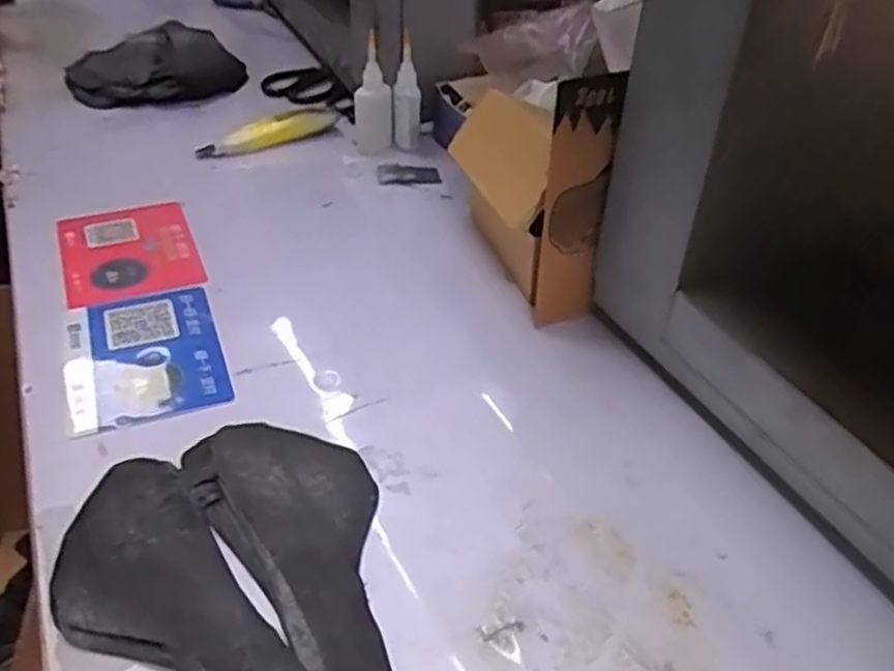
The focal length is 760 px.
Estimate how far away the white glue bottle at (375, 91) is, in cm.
90.4
